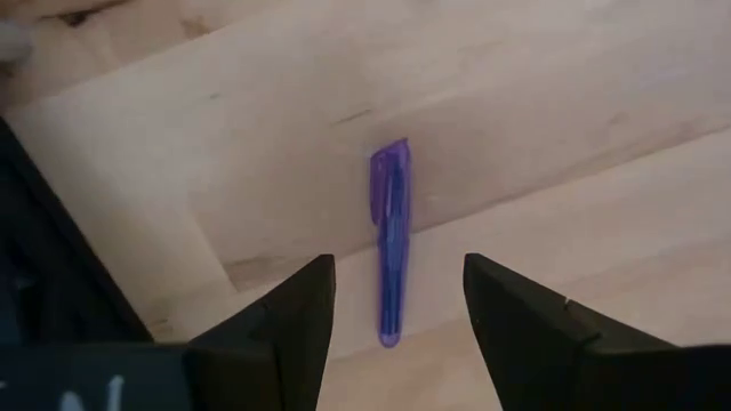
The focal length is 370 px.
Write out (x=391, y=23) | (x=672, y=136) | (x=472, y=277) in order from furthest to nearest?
1. (x=672, y=136)
2. (x=391, y=23)
3. (x=472, y=277)

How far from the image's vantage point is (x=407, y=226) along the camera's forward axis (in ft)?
0.47

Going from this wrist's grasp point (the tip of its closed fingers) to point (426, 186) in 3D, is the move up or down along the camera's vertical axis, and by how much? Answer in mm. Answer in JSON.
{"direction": "up", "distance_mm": 28}

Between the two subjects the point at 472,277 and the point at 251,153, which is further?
the point at 251,153

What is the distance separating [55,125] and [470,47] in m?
0.14

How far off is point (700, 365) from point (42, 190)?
6.92 inches

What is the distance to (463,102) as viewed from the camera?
0.435ft

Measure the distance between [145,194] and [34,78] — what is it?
1.91 inches

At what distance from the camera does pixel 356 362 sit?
17.0 centimetres

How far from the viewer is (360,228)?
0.480 feet

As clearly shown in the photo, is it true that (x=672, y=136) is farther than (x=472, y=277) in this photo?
Yes

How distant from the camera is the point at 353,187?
5.53 inches

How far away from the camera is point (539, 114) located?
0.447ft

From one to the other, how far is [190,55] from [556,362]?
13.3cm

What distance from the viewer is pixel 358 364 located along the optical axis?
0.17 meters

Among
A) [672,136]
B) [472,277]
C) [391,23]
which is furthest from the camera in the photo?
[672,136]

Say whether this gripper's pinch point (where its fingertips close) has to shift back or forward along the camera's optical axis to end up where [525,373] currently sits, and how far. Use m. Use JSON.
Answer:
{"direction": "back", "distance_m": 0.036}

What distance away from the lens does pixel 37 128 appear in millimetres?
125

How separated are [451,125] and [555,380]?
0.307 ft

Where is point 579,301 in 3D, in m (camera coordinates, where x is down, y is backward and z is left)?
(0.042, -0.167, -0.096)

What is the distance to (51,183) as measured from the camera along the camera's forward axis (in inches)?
5.18

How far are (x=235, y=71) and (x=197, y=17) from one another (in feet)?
0.06

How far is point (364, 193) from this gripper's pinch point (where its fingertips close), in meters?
0.04

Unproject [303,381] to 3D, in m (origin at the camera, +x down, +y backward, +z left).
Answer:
(0.034, -0.073, 0.013)

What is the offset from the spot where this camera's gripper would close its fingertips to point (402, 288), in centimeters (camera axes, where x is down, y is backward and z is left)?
(1.4, -4.3, -0.4)

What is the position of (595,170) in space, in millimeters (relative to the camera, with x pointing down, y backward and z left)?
(-15, -146, -90)
